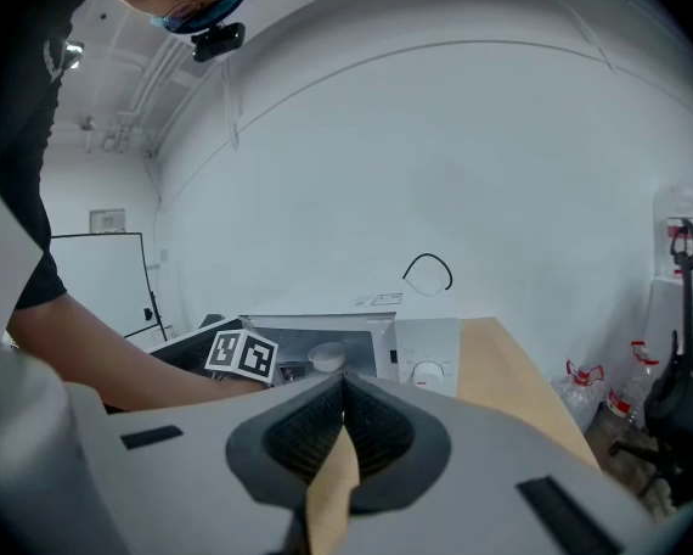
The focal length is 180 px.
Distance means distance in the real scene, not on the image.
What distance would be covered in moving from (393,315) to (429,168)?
68.8 centimetres

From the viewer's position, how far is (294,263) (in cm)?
94.2

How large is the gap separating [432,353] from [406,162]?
750 millimetres

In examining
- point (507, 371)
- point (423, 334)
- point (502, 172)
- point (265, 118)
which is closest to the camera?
point (423, 334)

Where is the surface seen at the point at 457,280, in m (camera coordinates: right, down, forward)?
(0.449, 0.011, 0.675)

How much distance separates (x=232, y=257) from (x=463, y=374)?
1.343m

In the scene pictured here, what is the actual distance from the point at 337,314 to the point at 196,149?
6.451ft

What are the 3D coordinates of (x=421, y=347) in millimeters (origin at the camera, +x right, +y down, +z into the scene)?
(91, 85, 205)

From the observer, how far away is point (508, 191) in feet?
1.779

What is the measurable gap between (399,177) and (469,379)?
2.431 ft

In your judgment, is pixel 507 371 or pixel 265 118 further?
pixel 265 118

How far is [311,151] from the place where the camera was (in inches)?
31.63

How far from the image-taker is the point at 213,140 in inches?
41.45

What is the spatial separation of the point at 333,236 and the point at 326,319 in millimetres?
611

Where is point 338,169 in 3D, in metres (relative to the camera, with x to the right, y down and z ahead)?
(-0.037, -0.495, 0.775)

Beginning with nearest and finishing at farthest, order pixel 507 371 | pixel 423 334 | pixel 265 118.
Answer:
pixel 423 334 < pixel 507 371 < pixel 265 118

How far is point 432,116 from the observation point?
1.929 feet

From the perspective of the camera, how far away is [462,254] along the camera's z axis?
654 millimetres

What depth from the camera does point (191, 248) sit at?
1.329 meters

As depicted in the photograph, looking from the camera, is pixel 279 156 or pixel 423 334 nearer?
pixel 423 334

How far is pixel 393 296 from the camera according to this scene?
0.318 metres

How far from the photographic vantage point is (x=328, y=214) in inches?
32.61

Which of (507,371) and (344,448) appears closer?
(344,448)
